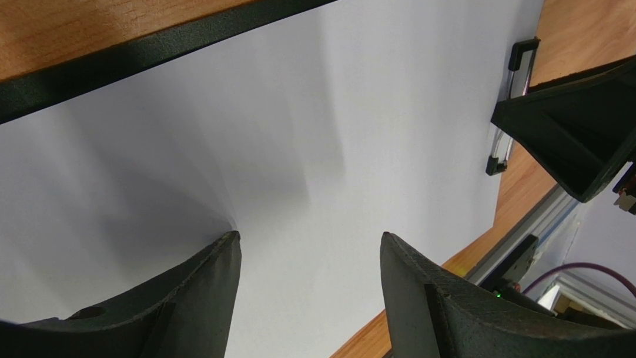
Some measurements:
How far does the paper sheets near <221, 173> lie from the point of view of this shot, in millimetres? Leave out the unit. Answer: 134
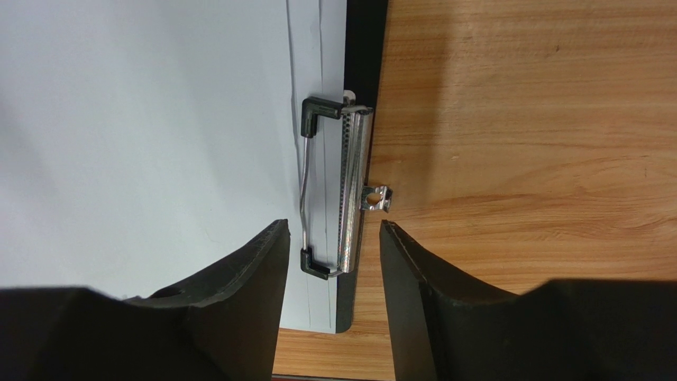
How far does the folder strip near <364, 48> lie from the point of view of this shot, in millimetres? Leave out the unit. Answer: 124
